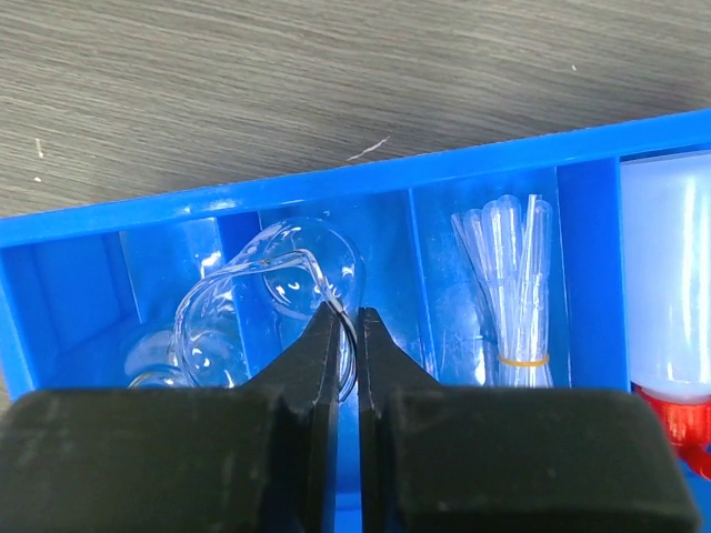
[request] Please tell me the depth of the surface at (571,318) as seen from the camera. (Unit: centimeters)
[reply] about 23.5 cm
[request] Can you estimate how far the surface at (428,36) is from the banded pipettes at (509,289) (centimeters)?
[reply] about 13.6 cm
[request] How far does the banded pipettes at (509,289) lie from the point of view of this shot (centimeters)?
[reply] about 21.2 cm
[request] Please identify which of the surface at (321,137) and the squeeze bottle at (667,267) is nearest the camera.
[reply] the squeeze bottle at (667,267)
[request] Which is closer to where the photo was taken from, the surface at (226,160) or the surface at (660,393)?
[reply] the surface at (660,393)
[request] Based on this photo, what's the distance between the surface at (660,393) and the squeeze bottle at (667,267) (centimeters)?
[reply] about 6.2 cm
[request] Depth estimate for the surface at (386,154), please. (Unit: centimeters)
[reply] about 23.4 cm
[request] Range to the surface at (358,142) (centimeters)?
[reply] about 23.4 cm
